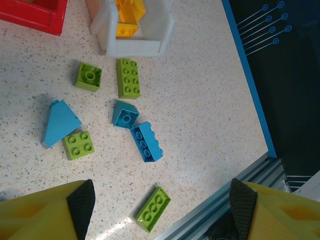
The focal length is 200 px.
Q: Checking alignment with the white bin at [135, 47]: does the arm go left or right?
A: left
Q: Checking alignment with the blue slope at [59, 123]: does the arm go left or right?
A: left
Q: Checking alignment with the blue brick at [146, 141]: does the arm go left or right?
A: left
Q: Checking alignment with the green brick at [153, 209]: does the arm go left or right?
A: left
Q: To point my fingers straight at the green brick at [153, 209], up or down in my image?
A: down
